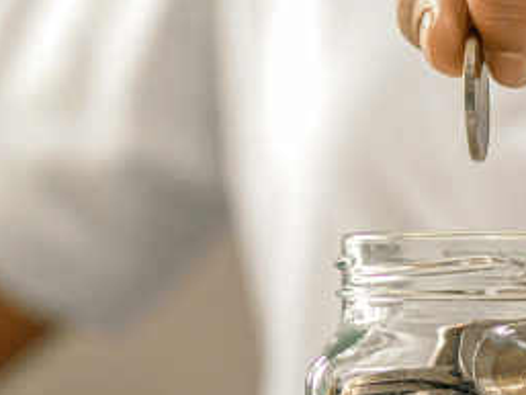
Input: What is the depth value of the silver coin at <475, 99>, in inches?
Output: 17.3 inches
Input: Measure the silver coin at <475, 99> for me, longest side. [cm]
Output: 2.4 centimetres
